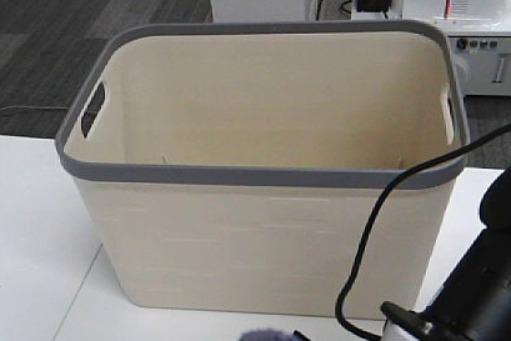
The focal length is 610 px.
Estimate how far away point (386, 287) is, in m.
0.595
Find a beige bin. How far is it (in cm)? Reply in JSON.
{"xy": [241, 146], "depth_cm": 76.8}
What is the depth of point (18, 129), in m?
2.164
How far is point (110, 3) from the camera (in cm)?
280.7
